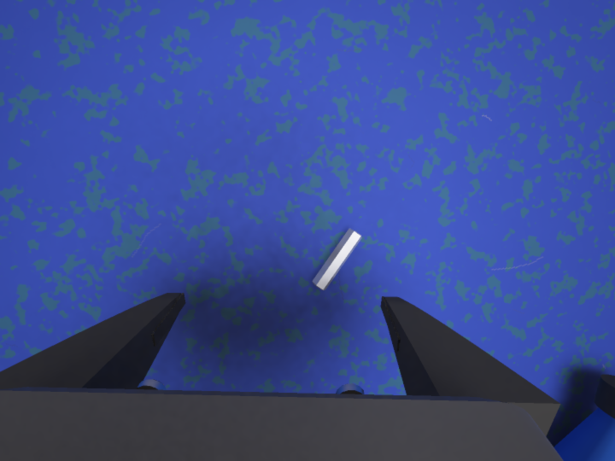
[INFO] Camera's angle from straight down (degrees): 7°
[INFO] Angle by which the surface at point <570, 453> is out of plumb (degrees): 19°
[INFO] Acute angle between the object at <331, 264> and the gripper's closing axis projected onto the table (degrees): 56°
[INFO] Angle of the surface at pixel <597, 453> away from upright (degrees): 4°
